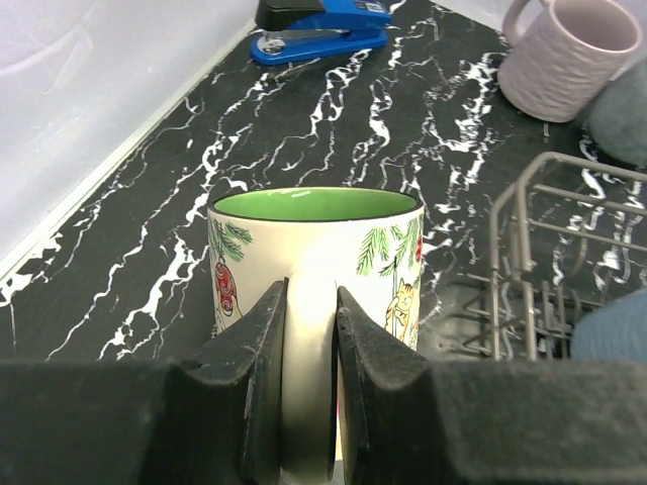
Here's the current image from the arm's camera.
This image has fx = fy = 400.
From the viewpoint of this photo, the surface at (292,358) is 111 millimeters away.
Between the surface at (331,222) and the surface at (114,169), the one lying at greater depth is the surface at (114,169).
The distance from the camera to the surface at (403,108) is 405 millimeters.
